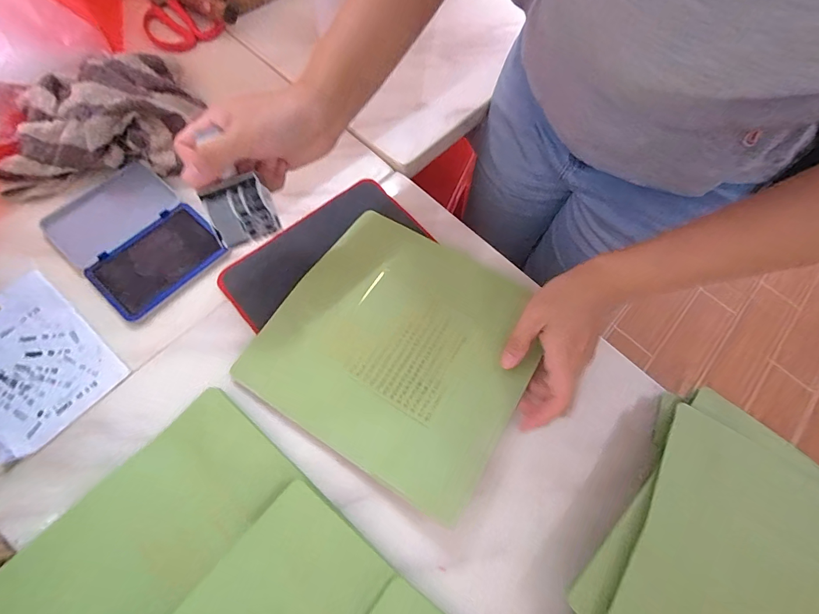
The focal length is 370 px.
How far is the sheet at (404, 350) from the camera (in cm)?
35.6
